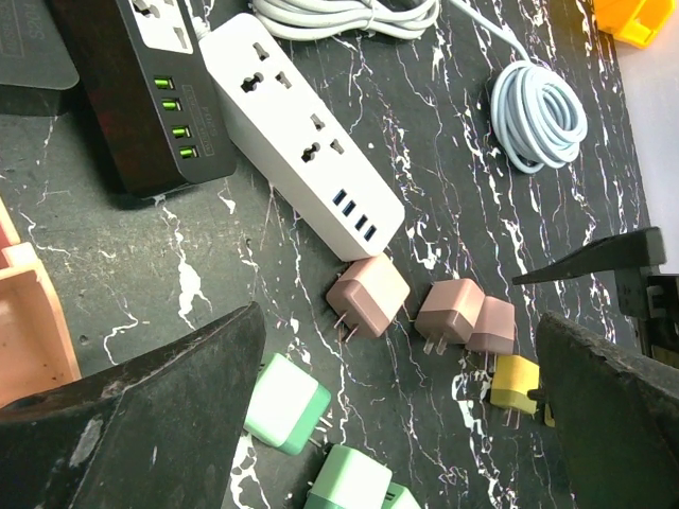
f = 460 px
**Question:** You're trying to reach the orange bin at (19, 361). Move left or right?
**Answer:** Left

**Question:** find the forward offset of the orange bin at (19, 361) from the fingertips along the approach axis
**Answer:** About 9 mm

